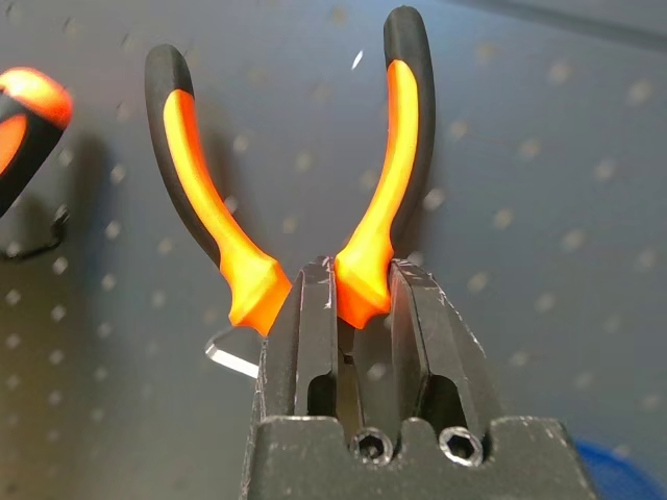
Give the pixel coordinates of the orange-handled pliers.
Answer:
[388,156]

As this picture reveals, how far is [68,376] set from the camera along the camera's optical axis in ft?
0.669

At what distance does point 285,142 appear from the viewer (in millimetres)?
158

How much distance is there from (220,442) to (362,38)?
185 millimetres

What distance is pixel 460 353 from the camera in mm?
84

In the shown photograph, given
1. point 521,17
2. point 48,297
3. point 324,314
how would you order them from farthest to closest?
point 48,297 > point 521,17 > point 324,314

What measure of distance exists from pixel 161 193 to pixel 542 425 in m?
0.160

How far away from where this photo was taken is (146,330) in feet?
0.626

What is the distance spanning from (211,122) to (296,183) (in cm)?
4.1

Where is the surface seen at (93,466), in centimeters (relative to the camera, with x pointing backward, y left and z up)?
(-21.5, 12.3, -11.3)

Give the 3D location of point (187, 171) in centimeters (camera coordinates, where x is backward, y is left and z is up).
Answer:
(-11.9, 4.0, 2.3)

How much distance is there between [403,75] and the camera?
0.388ft

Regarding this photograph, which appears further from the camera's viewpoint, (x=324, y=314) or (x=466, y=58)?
(x=466, y=58)

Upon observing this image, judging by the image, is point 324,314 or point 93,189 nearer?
point 324,314

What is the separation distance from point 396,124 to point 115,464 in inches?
8.54

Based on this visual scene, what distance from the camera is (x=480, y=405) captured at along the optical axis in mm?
73

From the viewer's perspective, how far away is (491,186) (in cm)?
14.6

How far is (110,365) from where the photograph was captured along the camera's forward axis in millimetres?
198
